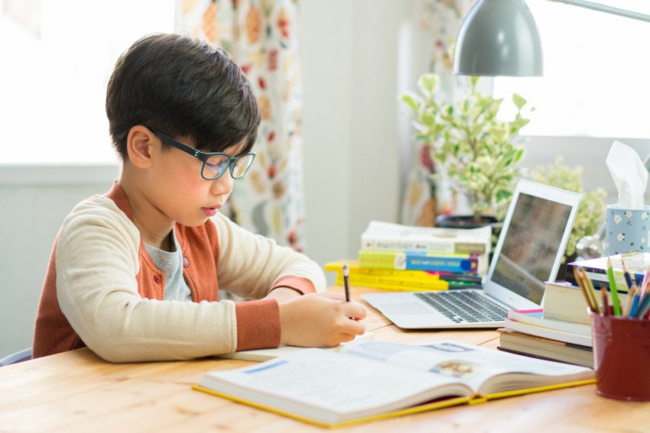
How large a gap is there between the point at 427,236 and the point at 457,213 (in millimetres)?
894

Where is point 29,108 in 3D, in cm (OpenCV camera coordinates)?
(-94, -34, 253)

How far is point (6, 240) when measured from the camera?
7.84ft

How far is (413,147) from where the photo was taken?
276 centimetres

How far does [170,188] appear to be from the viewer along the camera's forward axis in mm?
1389

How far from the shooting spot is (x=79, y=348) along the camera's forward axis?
1.29m

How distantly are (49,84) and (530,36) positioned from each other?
62.8 inches

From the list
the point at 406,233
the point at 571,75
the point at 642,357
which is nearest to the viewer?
the point at 642,357

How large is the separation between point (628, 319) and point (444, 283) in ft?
2.41

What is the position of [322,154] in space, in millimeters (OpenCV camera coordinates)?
(-10, -225, 2900)

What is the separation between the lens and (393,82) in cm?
285

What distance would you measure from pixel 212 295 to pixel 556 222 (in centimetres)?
68

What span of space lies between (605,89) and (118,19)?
5.15 ft

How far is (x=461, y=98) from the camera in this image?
2.55 meters

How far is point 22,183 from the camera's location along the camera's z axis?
7.86 feet

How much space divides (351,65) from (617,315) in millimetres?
1974

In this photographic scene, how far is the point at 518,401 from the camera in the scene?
3.31 feet

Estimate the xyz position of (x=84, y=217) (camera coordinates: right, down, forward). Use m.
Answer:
(-0.39, 0.00, 1.28)

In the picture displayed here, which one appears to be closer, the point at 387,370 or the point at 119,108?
the point at 387,370

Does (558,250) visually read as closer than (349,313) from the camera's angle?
No

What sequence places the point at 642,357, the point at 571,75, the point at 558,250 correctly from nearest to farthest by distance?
the point at 642,357, the point at 558,250, the point at 571,75

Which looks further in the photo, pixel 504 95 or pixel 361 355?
pixel 504 95

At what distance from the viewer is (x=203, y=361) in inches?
46.2
